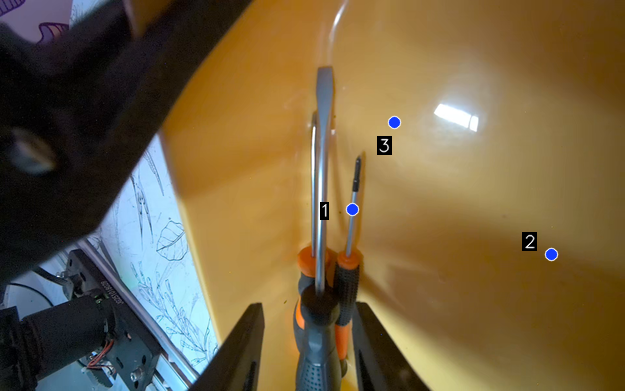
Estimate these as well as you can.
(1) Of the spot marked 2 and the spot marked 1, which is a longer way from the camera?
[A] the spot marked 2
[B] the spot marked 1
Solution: [B] the spot marked 1
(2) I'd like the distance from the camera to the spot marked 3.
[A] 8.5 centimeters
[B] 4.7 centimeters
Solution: [A] 8.5 centimeters
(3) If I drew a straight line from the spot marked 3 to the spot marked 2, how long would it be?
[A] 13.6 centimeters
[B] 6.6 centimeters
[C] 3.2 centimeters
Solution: [B] 6.6 centimeters
